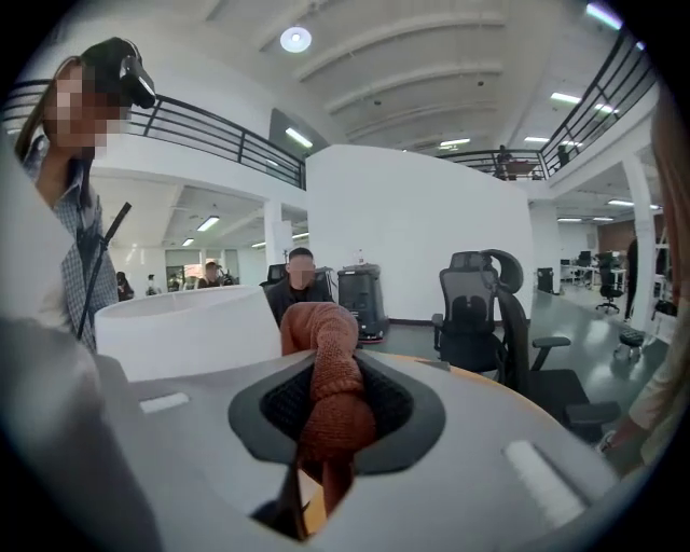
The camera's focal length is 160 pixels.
- What distance separates the spot at pixel (374, 203) from the camera, in feet?
- ~7.9 ft
- What distance separates the spot at pixel (252, 376) from the camera, in feet?
- ~0.2 ft
- What distance separates the spot at pixel (405, 259) from the camera, in feet?
- ~7.4 ft
- What distance separates the spot at pixel (424, 242) from the camera, in feet?
- ~7.0 ft
- What distance separates the spot at pixel (458, 268) from the camera, in feet?
- ~4.1 ft
- What distance separates the spot at pixel (332, 128) from the camera, in feet?
- ~12.3 ft
- Could you estimate how far the spot at pixel (237, 189) is from the camera, in feet?
- ~6.7 ft
